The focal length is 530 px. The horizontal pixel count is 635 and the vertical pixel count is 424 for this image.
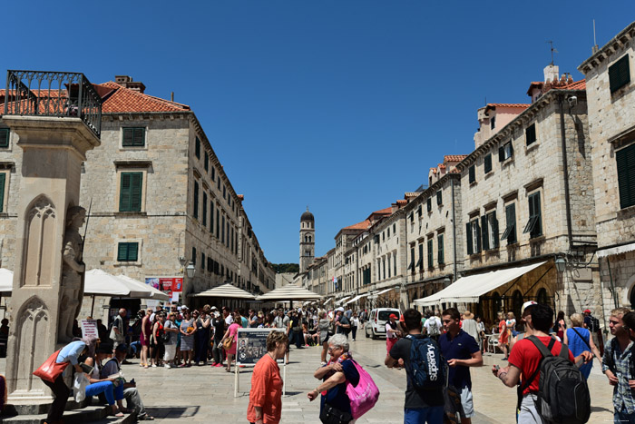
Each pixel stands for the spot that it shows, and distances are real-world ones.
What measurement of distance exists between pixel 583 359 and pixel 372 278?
49542mm

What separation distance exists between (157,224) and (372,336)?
1438cm

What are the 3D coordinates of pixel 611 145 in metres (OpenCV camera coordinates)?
(9.60, -2.16, 17.20)

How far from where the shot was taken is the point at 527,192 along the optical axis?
23.1 m

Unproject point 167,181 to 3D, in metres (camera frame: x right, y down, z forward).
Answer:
(-7.14, -1.47, 25.11)

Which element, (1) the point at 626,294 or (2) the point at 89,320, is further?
(1) the point at 626,294

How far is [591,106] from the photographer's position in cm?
1858

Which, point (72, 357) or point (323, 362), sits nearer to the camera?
point (72, 357)

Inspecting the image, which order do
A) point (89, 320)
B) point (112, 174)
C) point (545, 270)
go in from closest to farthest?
point (89, 320) → point (545, 270) → point (112, 174)

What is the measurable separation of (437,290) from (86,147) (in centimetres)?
2976

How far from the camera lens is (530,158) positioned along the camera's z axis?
75.0 ft

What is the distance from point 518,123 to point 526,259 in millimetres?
6158

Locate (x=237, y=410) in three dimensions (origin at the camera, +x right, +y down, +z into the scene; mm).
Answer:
(-1364, 3374, 8961)

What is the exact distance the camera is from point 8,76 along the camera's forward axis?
823 cm

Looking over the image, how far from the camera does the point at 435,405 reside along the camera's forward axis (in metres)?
5.12

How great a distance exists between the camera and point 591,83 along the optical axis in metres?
18.6

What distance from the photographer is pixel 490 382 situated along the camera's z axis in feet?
42.0

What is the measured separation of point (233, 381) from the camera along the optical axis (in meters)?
12.6

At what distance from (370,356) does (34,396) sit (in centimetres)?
1385

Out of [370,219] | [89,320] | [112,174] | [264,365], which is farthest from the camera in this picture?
[370,219]

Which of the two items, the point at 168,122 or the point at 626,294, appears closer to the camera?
the point at 626,294

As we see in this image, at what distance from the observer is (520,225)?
2359cm

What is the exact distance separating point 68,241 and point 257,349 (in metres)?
4.57
